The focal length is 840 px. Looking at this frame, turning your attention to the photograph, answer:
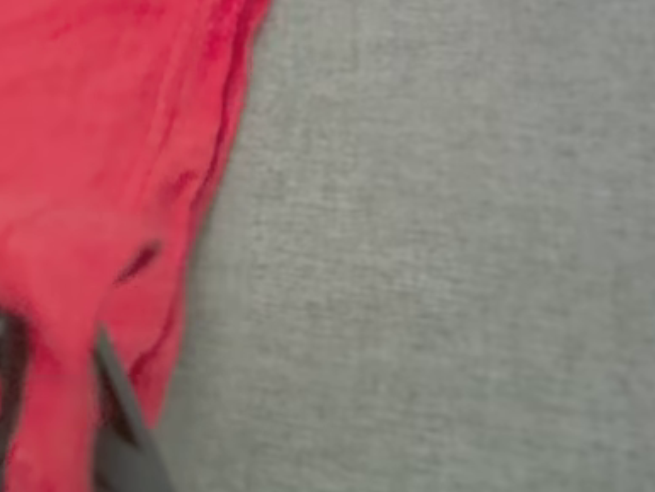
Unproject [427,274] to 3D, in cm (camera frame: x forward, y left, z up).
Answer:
(18.6, -1.9, -0.6)

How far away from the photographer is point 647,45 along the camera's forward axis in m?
0.23

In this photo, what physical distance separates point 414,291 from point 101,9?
10.5 cm

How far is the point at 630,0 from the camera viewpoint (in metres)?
0.24

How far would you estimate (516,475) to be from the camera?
6.59 inches

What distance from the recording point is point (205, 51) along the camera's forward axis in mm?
207

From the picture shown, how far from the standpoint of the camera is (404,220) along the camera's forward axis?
0.19 metres

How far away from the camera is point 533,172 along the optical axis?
205 mm

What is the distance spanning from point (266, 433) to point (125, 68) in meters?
0.10

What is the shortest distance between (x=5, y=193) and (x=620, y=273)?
0.413ft

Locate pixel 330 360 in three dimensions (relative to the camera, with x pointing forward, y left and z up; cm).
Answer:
(17.3, 0.0, -2.2)

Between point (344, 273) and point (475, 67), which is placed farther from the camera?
point (475, 67)

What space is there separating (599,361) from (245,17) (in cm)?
11.1

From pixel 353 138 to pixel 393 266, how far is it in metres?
0.03

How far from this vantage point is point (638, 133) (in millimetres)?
215

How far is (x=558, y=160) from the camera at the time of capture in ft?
0.68

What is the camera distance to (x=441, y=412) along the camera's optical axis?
0.17 metres

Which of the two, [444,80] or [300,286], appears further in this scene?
[444,80]

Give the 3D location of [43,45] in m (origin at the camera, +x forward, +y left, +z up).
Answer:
(0.202, 0.069, 0.052)

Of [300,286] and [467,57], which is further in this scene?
[467,57]

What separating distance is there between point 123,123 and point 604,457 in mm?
116
